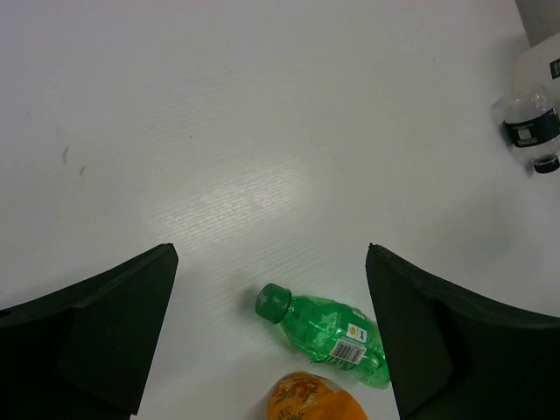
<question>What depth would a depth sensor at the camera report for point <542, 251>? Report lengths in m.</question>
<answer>0.547 m.</answer>
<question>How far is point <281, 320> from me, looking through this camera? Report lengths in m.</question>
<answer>0.288 m.</answer>
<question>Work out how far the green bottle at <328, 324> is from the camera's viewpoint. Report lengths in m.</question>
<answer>0.288 m.</answer>
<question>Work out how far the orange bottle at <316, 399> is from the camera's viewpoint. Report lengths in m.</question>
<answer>0.282 m.</answer>
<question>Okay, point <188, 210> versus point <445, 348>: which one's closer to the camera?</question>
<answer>Point <445, 348>.</answer>
